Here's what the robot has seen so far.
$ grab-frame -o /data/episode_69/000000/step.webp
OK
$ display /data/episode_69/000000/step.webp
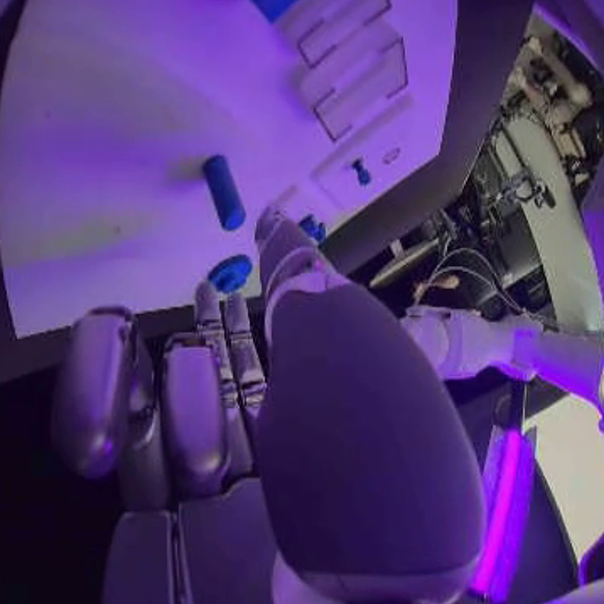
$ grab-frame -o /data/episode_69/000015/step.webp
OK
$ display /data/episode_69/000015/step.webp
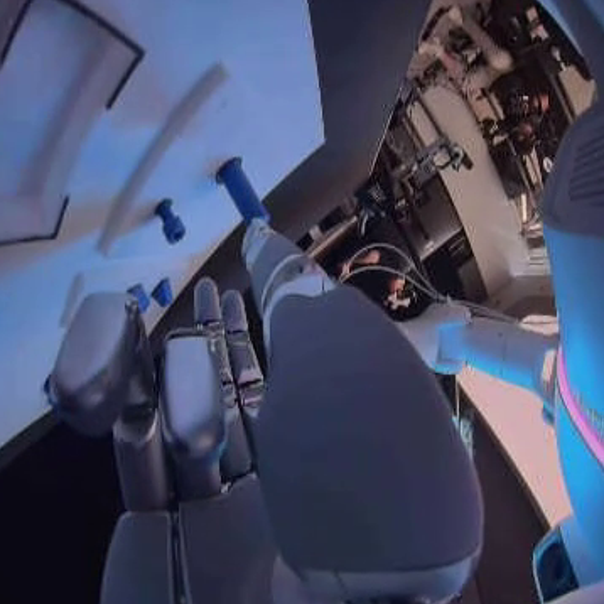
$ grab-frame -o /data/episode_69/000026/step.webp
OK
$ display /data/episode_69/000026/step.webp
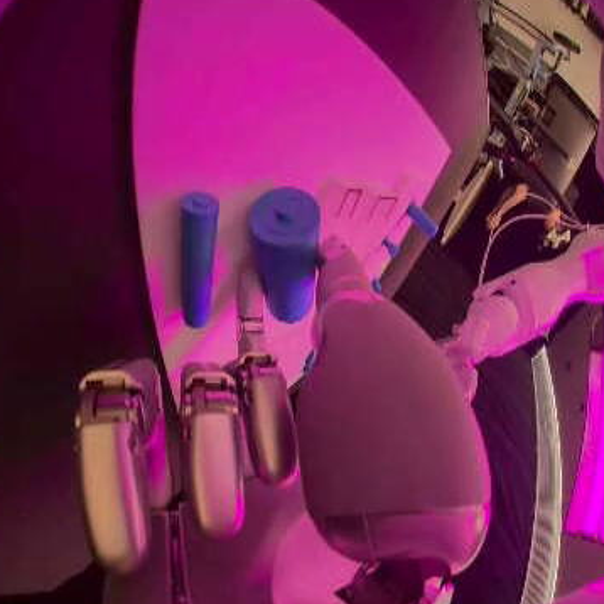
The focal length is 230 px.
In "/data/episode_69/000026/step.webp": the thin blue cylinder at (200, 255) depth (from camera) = 8.3 centimetres
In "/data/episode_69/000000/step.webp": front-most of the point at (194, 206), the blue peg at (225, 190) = the blue peg at (225, 190)
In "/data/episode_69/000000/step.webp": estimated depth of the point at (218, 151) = 13.3 centimetres
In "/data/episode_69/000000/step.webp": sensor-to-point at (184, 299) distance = 28.4 centimetres
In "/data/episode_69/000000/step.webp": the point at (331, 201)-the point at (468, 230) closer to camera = the point at (331, 201)
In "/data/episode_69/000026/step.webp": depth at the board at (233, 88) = 7.0 centimetres
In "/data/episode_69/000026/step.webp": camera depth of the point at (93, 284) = 7.1 centimetres
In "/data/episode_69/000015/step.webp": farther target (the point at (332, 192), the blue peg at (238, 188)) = the point at (332, 192)
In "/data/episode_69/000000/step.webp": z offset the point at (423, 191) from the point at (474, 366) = 5.8 centimetres
